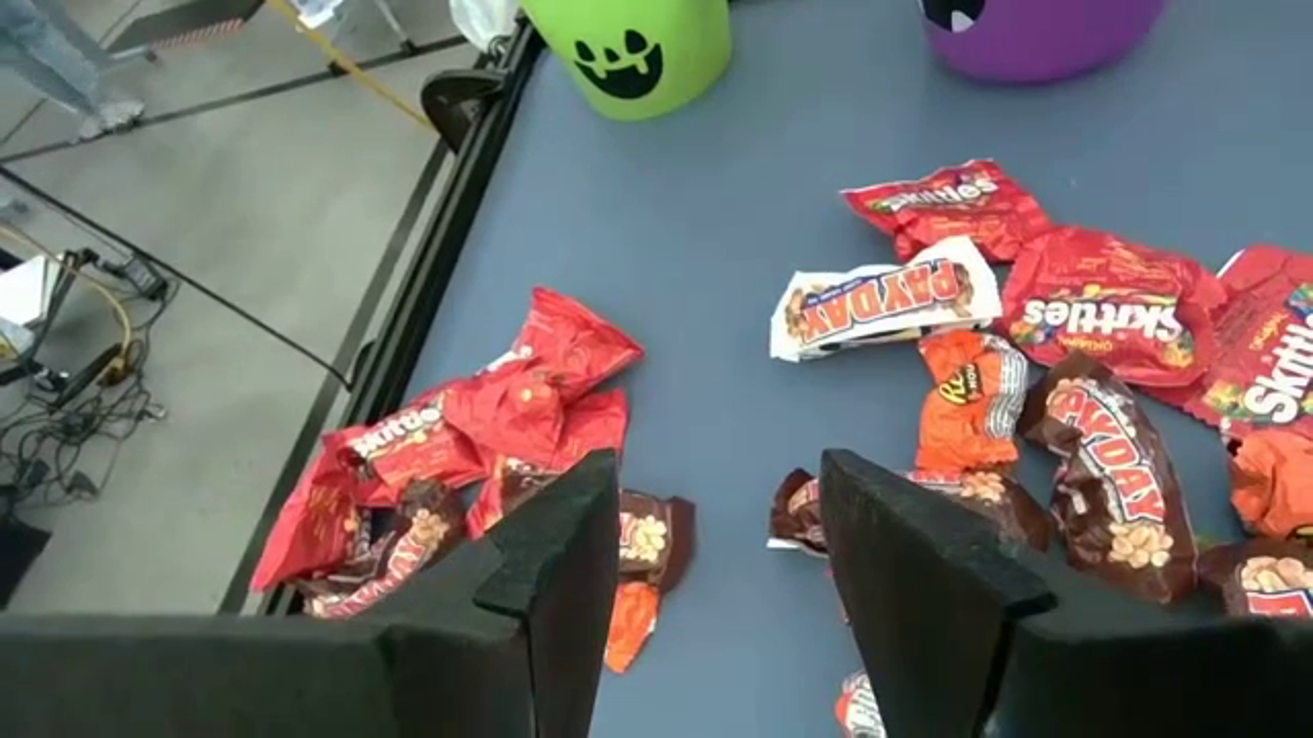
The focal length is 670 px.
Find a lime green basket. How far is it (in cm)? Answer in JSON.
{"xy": [641, 50], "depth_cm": 40.0}
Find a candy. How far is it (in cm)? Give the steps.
Pixel: (883, 304)
Edges: (772, 319), (994, 276)
Size in pixels = √((994 - 772)² + (319 - 276)²) = 226 px
Real size ≈ 9.5 cm
Distance from the camera = focal length · real size / size in pixels = 670 · 9.5 / 226 = 28.2 cm
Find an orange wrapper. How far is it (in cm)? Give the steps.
Pixel: (977, 365)
Edges: (926, 400), (1022, 403)
Size in pixels = √((1022 - 926)² + (403 - 400)²) = 96 px
Real size ≈ 3.5 cm
Distance from the camera = focal length · real size / size in pixels = 670 · 3.5 / 96 = 24.4 cm
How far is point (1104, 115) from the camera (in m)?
0.324
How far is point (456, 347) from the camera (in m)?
0.394
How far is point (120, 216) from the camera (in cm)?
280.2
